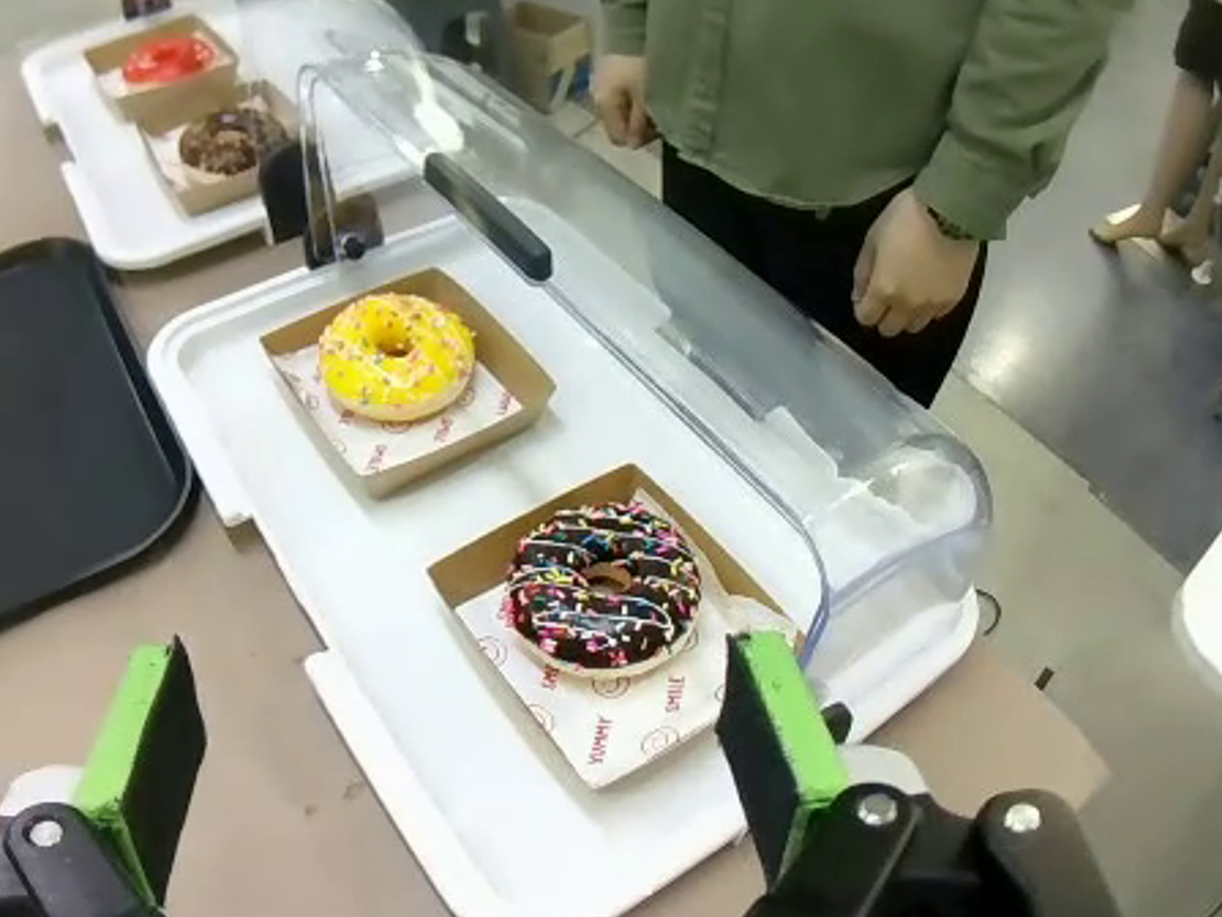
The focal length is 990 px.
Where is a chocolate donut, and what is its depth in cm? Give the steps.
Position in the image: (604, 588)
Opposite edges: (506, 600), (699, 576)
Span in the image = sqrt((699 - 506)^2 + (600 - 576)^2) = 194 px
Real span: about 9.3 cm
Distance = focal length * real span / span in the image = 990 * 9.3 / 194 = 47.5 cm
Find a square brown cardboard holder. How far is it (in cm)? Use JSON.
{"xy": [505, 356], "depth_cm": 59.5}
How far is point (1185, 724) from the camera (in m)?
1.190
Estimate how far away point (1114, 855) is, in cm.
106.5
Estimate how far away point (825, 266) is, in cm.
90.1
